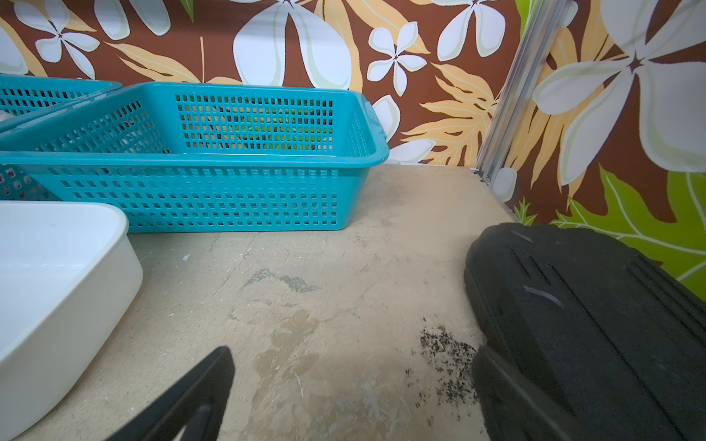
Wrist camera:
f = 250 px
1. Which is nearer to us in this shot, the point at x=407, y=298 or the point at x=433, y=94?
point at x=407, y=298
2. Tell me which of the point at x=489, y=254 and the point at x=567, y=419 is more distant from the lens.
point at x=489, y=254
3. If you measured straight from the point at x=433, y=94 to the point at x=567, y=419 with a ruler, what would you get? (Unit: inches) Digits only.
18.1
